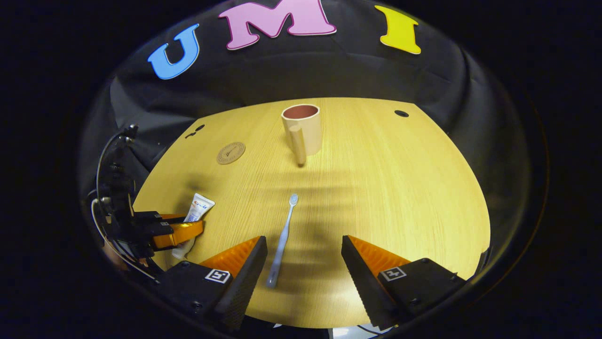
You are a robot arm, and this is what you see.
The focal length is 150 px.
Estimate depth: the point at column 301, row 222. [cm] No need to be exact. Digits only.
Answer:
23
Say the depth of the toothbrush at pixel column 282, row 240. [cm] No need to be exact. Digits only.
Answer:
21
Check which of the point at column 379, row 147 and the point at column 352, row 86 is farther from the camera.
Answer:
point at column 352, row 86
distance from camera to the point at column 349, row 100? [cm] No need to be exact. Digits only.
Answer:
51
Determine the distance from the toothbrush at pixel column 282, row 240 to the point at column 289, row 106. [cm] No need to be exact. Digits only.
Answer:
54
Which is closer to where the photo was taken from, the point at column 259, row 129 or the point at column 289, row 106?
Answer:
point at column 259, row 129
